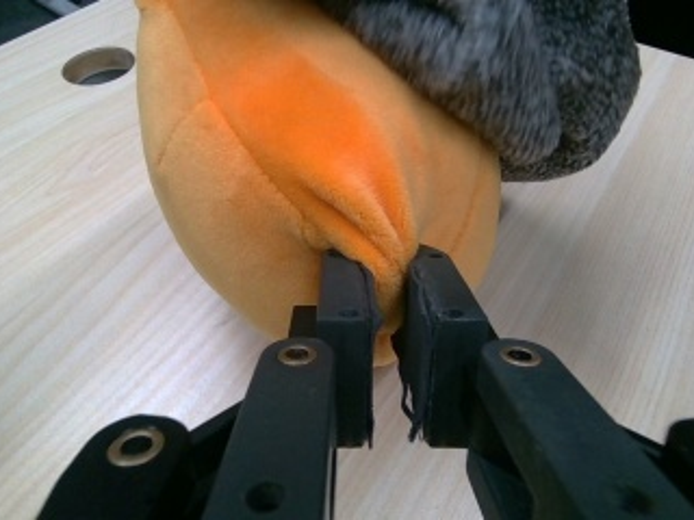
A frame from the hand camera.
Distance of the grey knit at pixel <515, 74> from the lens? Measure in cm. 12.0 cm
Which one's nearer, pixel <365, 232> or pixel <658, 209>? pixel <365, 232>
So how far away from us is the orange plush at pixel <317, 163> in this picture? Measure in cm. 8.8 cm
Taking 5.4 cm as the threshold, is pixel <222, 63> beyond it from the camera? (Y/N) Y
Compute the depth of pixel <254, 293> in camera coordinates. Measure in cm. 10.7 cm
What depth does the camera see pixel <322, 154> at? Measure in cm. 8.9 cm
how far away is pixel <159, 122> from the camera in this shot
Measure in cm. 9.7 cm
